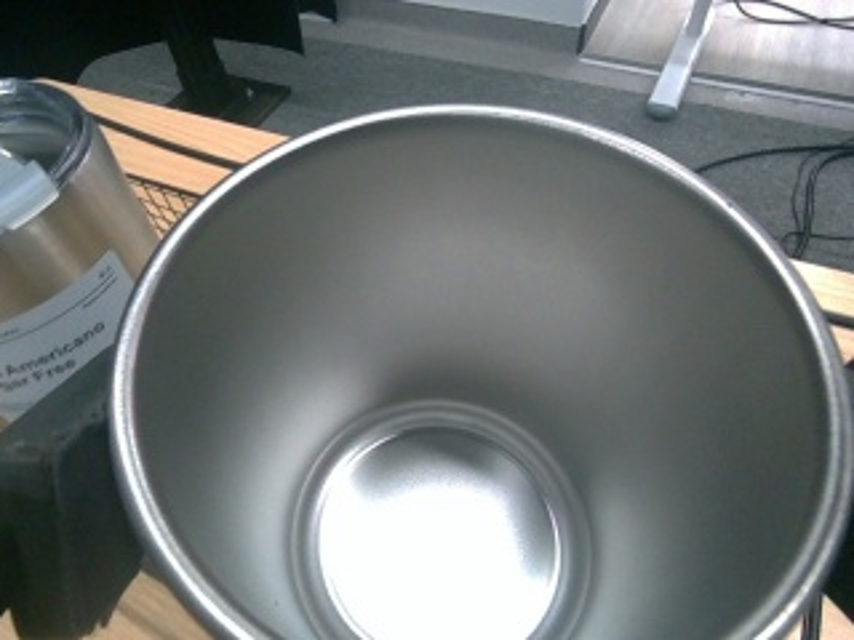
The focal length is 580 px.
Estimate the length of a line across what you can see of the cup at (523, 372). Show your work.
True span ≈ 8.1 cm
Edge pixels: (116, 372), (841, 372)
Apparent span = 841 − 116 = 725 px
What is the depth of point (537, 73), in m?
1.577
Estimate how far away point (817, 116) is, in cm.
137.8
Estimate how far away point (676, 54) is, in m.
1.486
